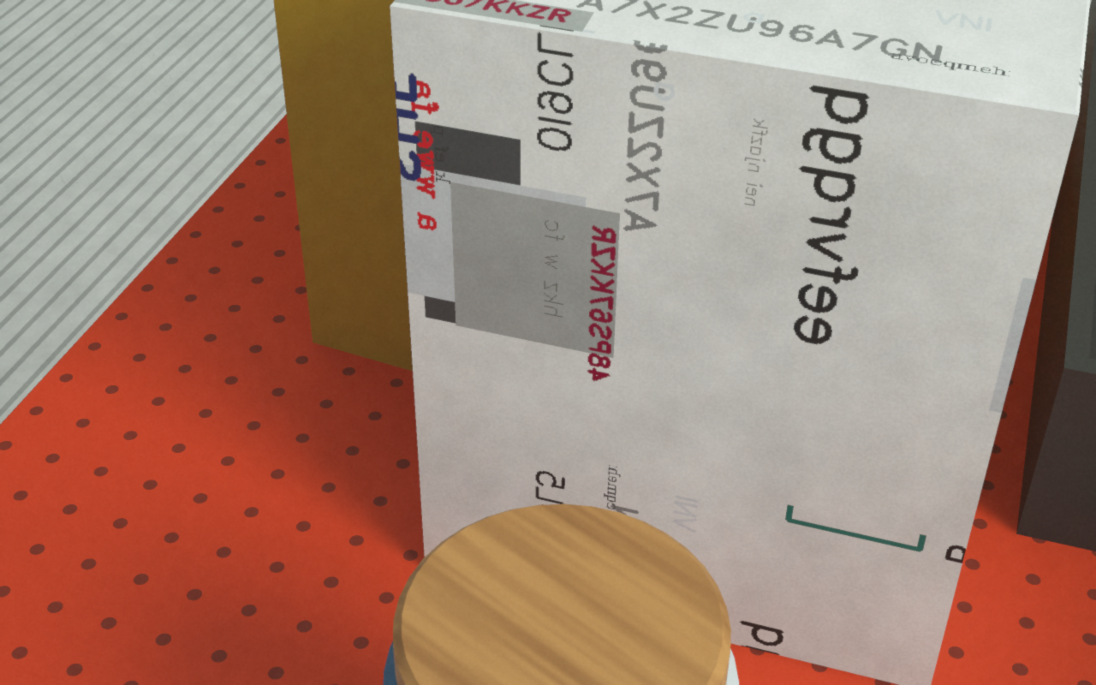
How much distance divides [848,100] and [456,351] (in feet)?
0.472

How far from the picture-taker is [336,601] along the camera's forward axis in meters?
0.509

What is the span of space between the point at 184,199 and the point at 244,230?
1.657 m

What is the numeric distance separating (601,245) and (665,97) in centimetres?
5.0

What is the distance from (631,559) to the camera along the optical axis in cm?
35.4

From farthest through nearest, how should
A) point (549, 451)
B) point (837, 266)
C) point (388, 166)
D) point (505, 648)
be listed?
point (388, 166) > point (549, 451) > point (837, 266) > point (505, 648)

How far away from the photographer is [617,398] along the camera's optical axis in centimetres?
44.6

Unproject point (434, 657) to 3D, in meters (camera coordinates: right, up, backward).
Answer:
(-0.024, -0.067, -0.332)

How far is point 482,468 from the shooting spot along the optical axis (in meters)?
0.481

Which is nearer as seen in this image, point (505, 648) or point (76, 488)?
point (505, 648)

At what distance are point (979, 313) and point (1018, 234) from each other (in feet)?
0.085

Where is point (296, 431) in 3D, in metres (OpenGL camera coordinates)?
(-0.092, -0.033, -0.572)

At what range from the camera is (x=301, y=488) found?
54.9 centimetres

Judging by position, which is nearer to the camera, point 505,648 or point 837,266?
point 505,648

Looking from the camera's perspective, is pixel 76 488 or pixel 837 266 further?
pixel 76 488

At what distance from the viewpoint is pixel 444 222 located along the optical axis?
1.395ft

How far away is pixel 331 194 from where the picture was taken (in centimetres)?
56.0

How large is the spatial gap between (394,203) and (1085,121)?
27.3cm

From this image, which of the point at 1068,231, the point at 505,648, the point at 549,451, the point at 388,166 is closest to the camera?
the point at 505,648

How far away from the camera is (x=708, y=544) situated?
18.54 inches

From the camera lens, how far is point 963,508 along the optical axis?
431 mm

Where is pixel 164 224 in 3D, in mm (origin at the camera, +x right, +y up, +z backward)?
(-547, 168, -2221)

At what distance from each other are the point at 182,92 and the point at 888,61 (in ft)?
7.425
